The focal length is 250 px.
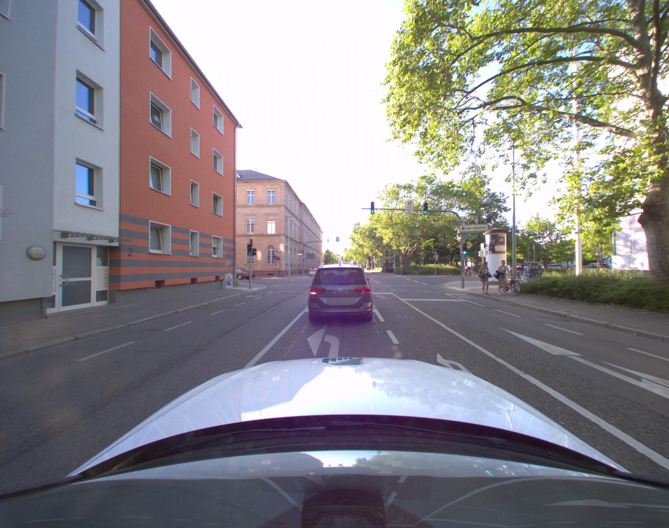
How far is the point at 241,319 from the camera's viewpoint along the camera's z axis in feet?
24.5

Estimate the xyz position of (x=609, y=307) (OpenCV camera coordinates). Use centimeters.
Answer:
(906, 150, 839)

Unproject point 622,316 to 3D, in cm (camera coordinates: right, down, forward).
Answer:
(820, 155, 724)

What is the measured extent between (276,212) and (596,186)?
32.3 m

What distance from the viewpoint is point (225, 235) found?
56.6 ft

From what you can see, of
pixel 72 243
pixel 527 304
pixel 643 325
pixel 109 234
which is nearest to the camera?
pixel 643 325

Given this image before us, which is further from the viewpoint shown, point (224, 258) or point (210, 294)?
point (224, 258)

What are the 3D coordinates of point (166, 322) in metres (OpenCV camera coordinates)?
(-4.91, 1.69, 7.13)

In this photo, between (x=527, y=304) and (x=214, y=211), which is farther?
(x=214, y=211)

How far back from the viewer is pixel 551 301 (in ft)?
33.8

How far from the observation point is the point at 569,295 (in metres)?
10.2

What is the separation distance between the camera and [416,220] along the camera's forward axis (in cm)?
3630

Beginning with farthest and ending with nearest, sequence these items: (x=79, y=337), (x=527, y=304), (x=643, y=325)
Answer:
1. (x=527, y=304)
2. (x=643, y=325)
3. (x=79, y=337)

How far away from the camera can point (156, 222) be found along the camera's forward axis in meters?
11.0

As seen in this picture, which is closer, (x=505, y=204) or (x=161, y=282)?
(x=161, y=282)

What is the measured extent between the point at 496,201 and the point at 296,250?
1279 inches

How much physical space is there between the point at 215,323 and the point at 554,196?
17.3 m

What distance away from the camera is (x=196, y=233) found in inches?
557

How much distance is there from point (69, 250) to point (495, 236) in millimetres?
22921

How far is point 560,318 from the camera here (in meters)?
7.83

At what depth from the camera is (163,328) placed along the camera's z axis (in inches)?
256

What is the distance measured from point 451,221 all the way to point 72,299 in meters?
38.7

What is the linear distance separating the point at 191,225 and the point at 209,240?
1888mm
